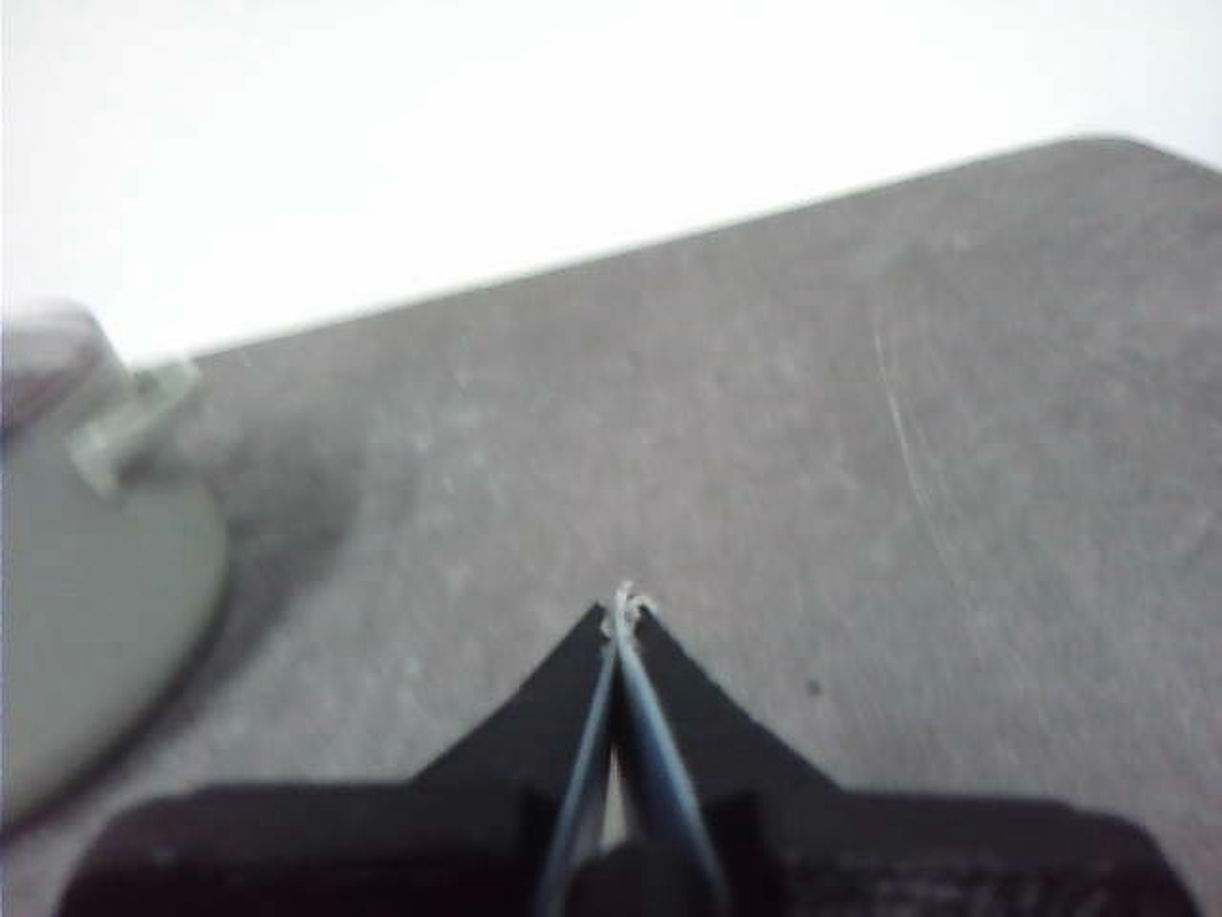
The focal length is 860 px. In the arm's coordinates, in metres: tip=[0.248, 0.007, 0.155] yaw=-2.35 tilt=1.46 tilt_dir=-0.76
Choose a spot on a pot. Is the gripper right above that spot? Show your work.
Pot: at (84, 575)
Going straight down, the gripper lands: below the picture
Gap right in the picture ≈ -0.225 m
Gap up in the picture ≈ 0.165 m
Picture right, in the arm's axes = (cos(yaw), sin(yaw)) = (cos(-2.35), sin(-2.35)) = (-0.703, -0.711)
Picture up, in the arm's axes = (-sin(yaw), cos(yaw)) = (0.711, -0.703)
Move = gap right · picture right + gap up · picture up = -0.225 · (-0.703, -0.711) + 0.165 · (0.711, -0.703) = (0.275, 0.044) m
Goal = tip + move = (0.248, 0.007) + (0.275, 0.044) = (0.523, 0.051) m
Length of the move = √(0.275² + 0.044²) = 0.278 m
Lined up (within 0.02 m)? 0.278 ≥ 0.02, so no
